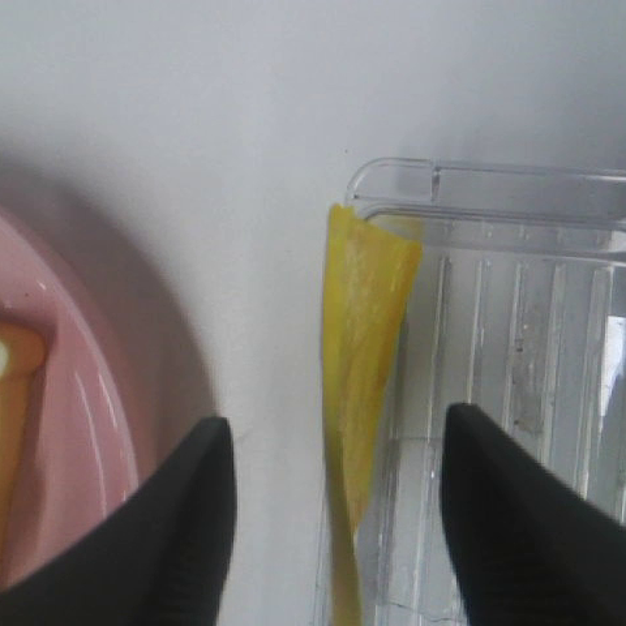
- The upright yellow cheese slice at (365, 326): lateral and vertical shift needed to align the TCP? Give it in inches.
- Right: 0.4 inches, up: 0.4 inches.
